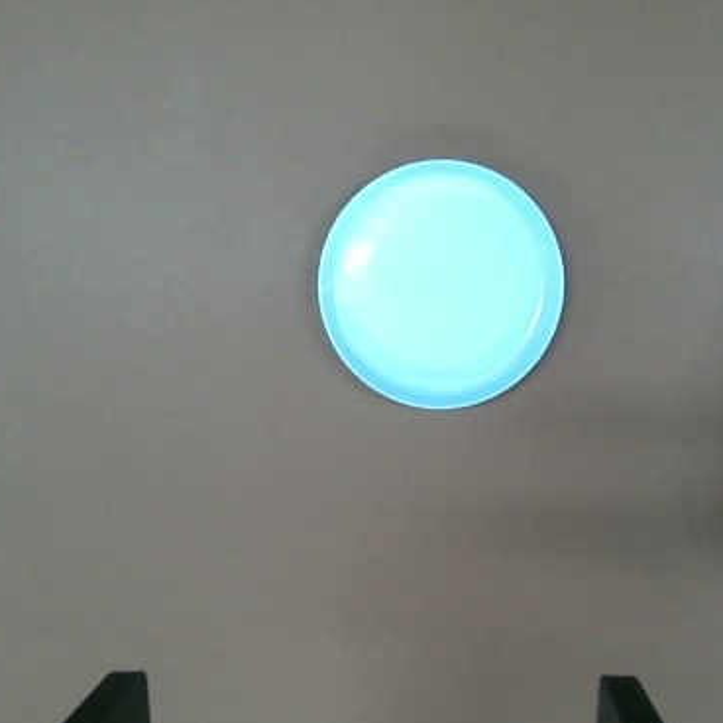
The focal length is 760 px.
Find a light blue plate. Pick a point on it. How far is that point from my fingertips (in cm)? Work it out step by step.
Where the fingertips would meet: at (373, 718), depth ≈ 16.4 cm
Light blue plate: at (443, 260), depth ≈ 58.3 cm
Ahead = object depth - fingertip depth = 58.3 - 16.4 = 41.9 cm
Right of the fingertips ≈ 2.7 cm
Down from the fingertips ≈ -19.3 cm
Distance = √(ahead² + right² + down²) = √(41.9² + 2.7² + (-19.3)²) = 46.2 cm
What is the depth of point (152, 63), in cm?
56.7
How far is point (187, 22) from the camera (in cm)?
56.2
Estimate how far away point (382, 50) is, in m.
0.565
